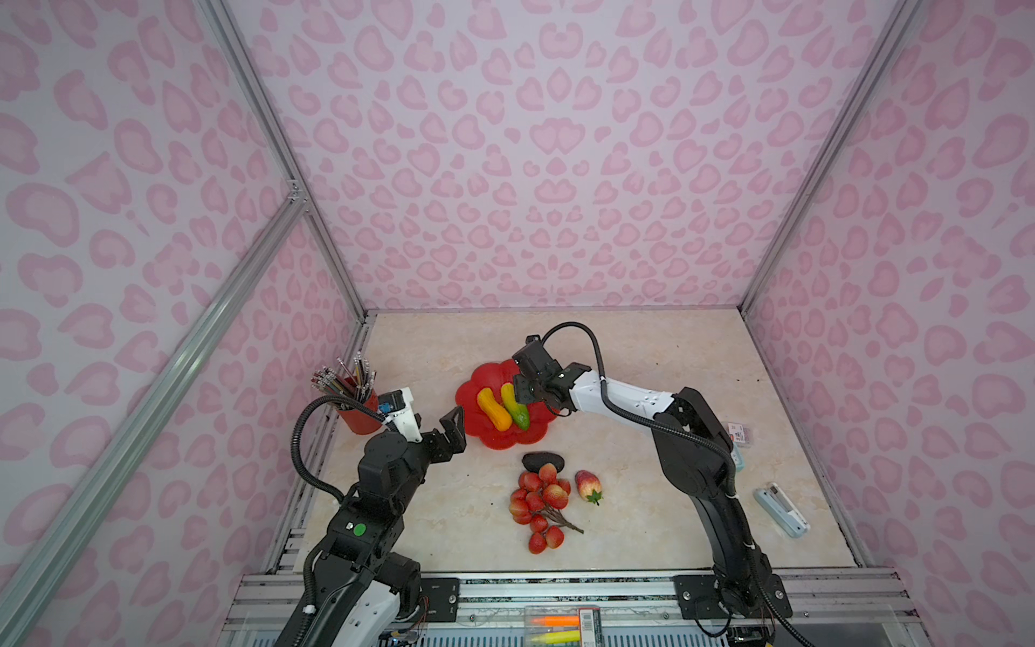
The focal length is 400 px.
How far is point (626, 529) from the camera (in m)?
0.83
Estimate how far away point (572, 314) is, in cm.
123.0
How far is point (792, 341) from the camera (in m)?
1.08
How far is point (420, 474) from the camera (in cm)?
62.7
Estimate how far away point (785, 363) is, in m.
1.11
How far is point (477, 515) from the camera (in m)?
0.85
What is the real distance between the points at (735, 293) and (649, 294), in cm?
26.4
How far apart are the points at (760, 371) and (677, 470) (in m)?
0.67
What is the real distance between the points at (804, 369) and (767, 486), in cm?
33.5
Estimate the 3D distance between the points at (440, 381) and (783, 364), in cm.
94.1
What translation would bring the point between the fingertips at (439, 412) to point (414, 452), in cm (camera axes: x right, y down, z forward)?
-1.3, 4.4, -11.7
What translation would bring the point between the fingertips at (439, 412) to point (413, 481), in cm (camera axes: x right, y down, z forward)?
-0.5, 8.0, -14.7
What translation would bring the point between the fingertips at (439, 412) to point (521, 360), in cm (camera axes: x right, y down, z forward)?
15.3, -9.5, 2.9
